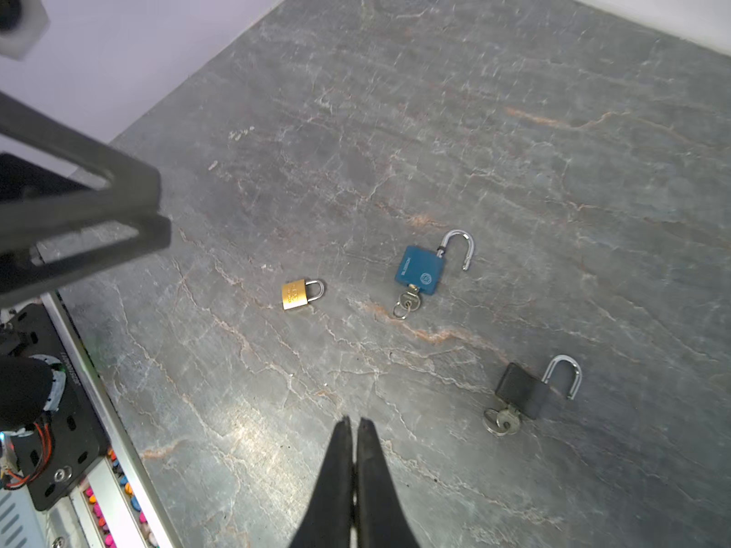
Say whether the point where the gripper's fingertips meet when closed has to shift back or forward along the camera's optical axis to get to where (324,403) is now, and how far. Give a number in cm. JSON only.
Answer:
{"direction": "forward", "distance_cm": 18.2}

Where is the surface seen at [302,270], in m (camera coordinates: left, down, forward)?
(0.067, -0.004, 0.323)

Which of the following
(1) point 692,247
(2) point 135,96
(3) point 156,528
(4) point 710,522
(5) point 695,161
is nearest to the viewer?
(4) point 710,522

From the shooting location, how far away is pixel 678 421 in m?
0.247

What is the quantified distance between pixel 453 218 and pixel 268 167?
22.8cm

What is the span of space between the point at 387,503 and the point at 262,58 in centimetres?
53.8

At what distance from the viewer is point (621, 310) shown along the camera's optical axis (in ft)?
0.907

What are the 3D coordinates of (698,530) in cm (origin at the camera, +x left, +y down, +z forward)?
(-22.7, 16.4, 22.6)

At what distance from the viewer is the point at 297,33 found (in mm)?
453

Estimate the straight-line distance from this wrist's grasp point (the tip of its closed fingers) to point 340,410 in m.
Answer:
0.191

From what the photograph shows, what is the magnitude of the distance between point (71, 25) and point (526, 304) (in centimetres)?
60.5

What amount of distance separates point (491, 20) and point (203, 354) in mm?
528

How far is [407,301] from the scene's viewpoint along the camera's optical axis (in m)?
0.293

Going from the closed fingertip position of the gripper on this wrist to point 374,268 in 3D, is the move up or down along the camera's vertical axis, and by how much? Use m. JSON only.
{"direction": "up", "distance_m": 0.053}

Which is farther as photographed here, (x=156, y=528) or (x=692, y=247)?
(x=692, y=247)

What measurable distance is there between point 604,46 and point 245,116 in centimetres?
45.6

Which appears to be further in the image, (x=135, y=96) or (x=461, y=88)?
(x=135, y=96)

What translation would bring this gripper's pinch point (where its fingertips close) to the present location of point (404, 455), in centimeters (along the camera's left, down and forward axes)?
(-3.7, 9.2, 16.2)

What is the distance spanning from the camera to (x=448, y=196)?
0.332 m

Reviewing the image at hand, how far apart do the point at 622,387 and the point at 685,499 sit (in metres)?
0.072

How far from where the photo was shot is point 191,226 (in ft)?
1.176

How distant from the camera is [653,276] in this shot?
0.283 meters

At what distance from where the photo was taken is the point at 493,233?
312 mm

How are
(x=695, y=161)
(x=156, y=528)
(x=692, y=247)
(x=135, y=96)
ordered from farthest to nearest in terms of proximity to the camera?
(x=135, y=96)
(x=695, y=161)
(x=692, y=247)
(x=156, y=528)

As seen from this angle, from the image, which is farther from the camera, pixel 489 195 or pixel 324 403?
pixel 489 195

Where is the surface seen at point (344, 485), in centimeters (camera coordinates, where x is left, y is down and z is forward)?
(0.5, 4.4, 6.9)

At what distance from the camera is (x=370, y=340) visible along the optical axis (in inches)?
11.47
